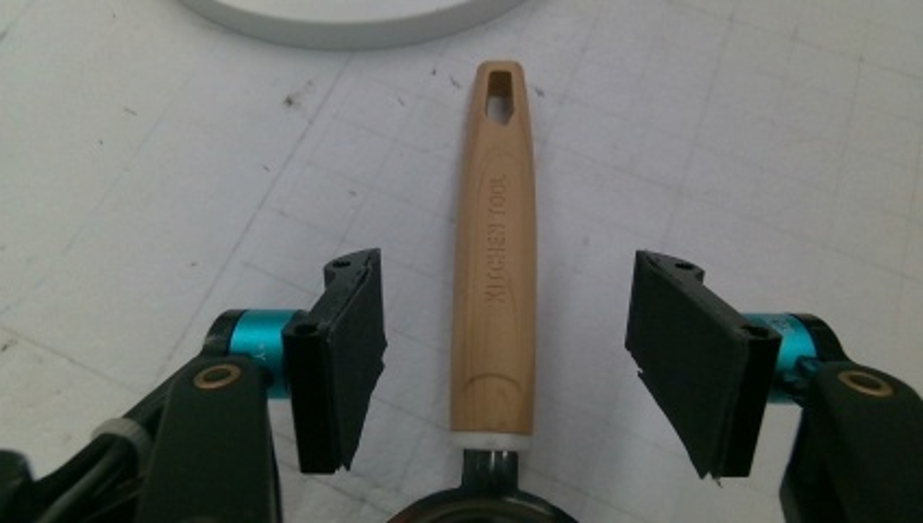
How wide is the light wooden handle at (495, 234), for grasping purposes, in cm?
From the image, the width of the light wooden handle at (495, 234) is estimated at 2 cm.
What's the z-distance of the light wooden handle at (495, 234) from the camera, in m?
From the viewpoint of this photo, the light wooden handle at (495, 234) is 0.13 m away.
